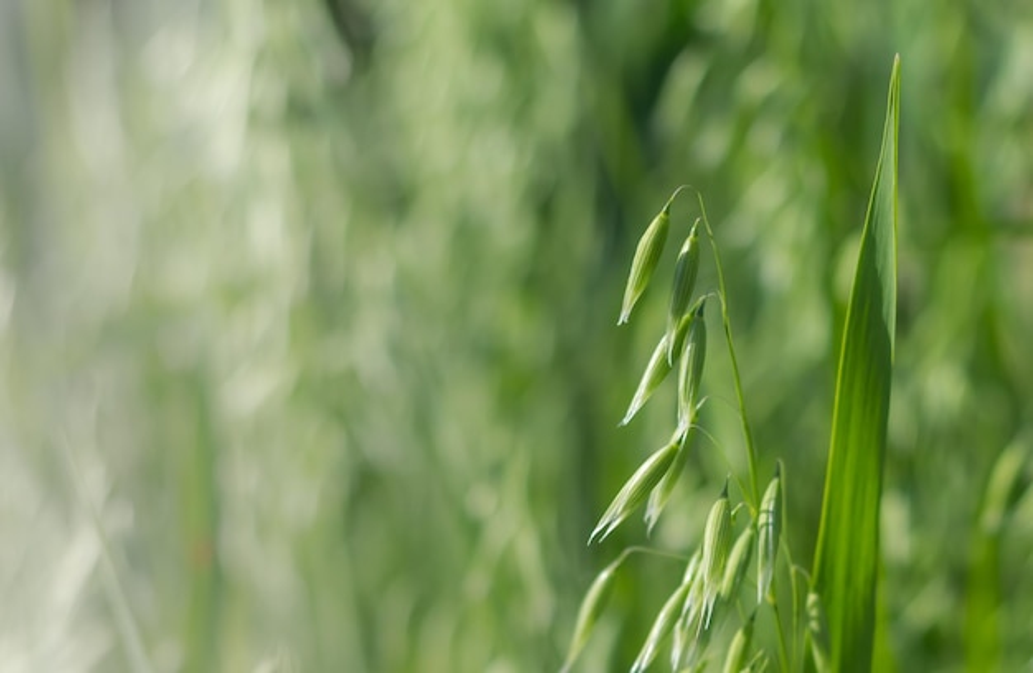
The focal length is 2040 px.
Taking its longest dimension, the seed pod located at (715, 551) measures about 0.9 in.
The camera is separated from the thin plant stem located at (733, 363) by 11.8 in.
The seed pod located at (715, 551) lies at a distance from the thin plant stem located at (733, 363) of about 1.5 in.
